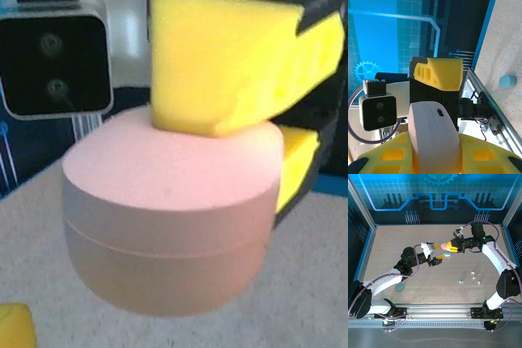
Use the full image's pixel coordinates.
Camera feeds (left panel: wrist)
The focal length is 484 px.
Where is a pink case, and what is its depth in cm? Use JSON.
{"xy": [166, 220], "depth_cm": 7.3}
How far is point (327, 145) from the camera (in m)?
0.166
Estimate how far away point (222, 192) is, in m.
0.077
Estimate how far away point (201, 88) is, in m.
0.097
